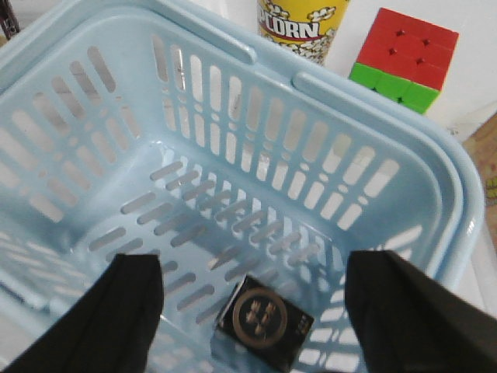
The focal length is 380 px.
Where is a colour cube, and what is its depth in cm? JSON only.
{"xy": [402, 62], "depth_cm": 38.4}
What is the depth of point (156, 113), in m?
0.397
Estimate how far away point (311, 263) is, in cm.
38.2
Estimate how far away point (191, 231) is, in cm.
39.0
